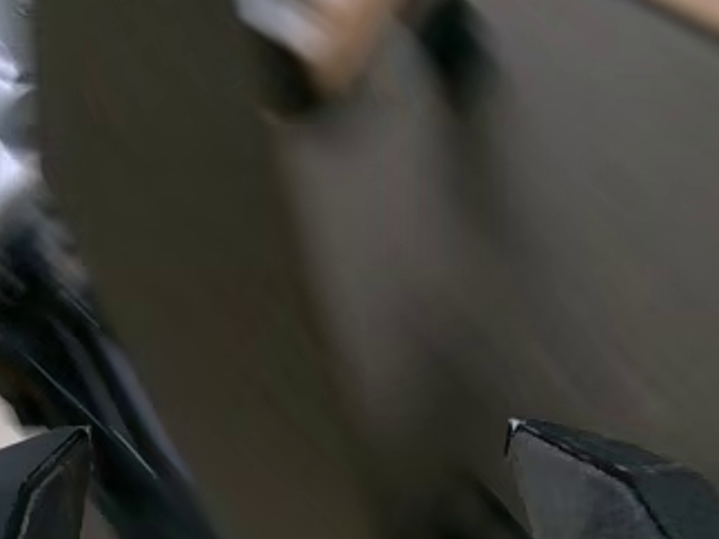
Tell me how far into the scene the spot at (x=626, y=478) sits, measured from the camera. Give it in millimeters.
82 millimetres

Please tell me the depth of the spot at (x=538, y=526) as seen from the camera. Give it in millimeters.
103 millimetres

Which is at less depth: the spot at (x=16, y=533) or the spot at (x=566, y=482)?
the spot at (x=16, y=533)

How far into the scene is the spot at (x=671, y=493), counting from the camera (millimeters)?
79 millimetres

